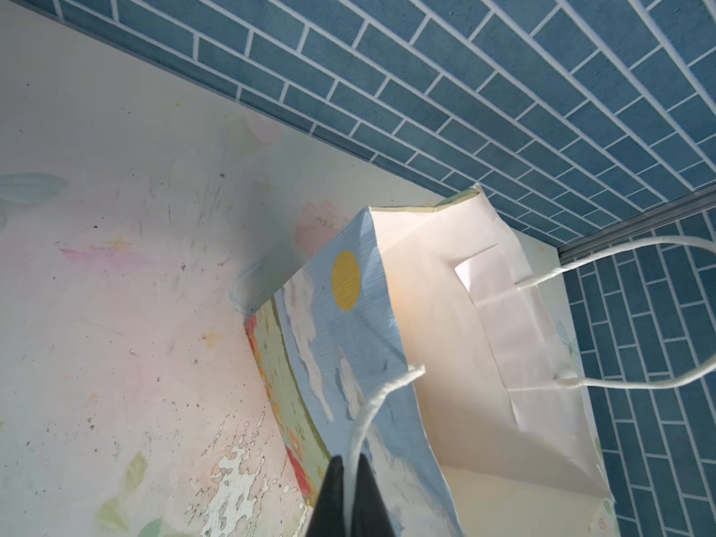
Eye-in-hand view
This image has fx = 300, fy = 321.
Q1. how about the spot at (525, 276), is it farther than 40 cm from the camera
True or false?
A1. False.

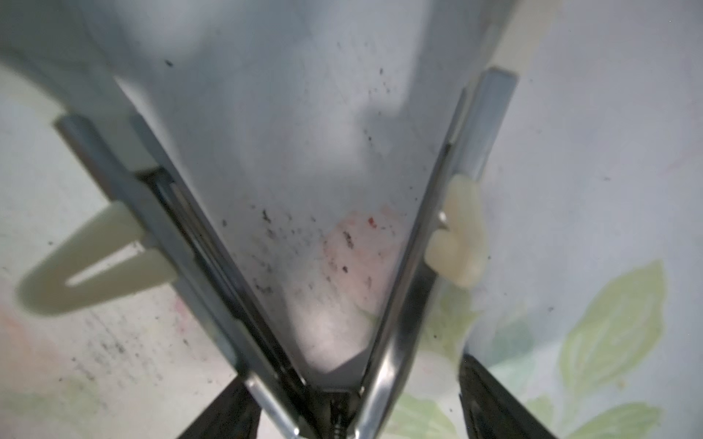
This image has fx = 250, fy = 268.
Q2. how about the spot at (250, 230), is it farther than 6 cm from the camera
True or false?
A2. True.

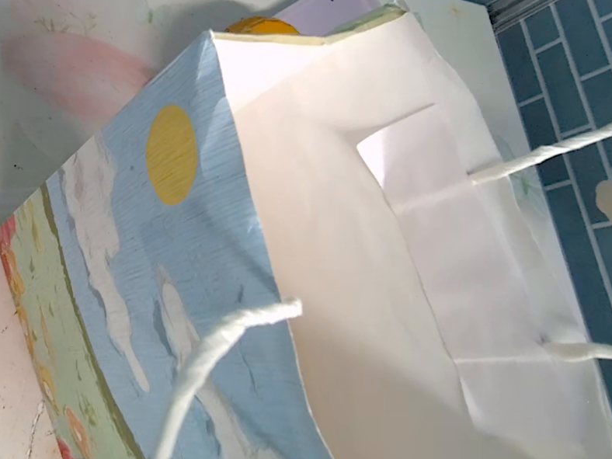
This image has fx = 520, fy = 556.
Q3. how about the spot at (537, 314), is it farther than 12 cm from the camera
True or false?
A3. True.

